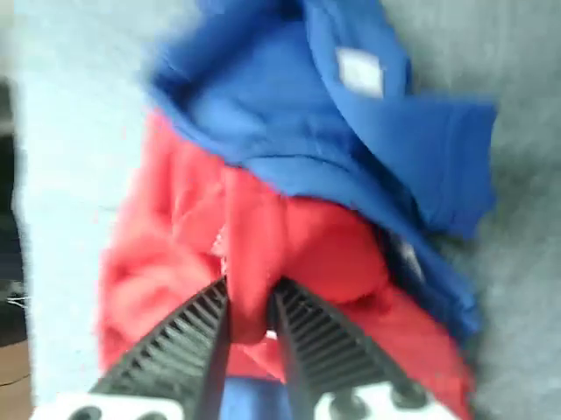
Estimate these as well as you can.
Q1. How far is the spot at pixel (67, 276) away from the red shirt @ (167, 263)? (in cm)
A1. about 18.0 centimetres

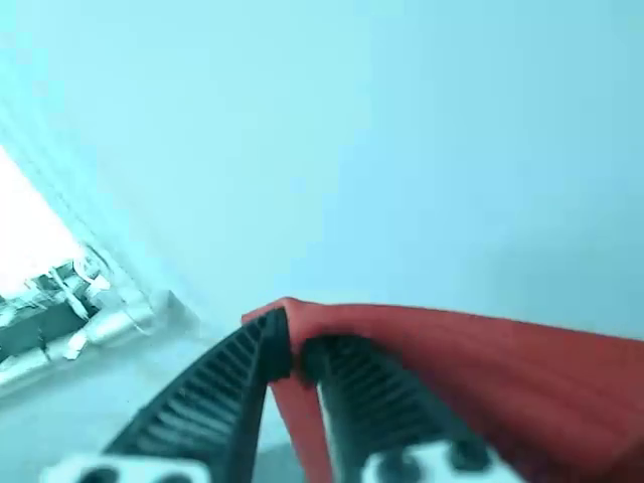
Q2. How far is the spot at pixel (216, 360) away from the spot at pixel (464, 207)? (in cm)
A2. about 40.3 centimetres

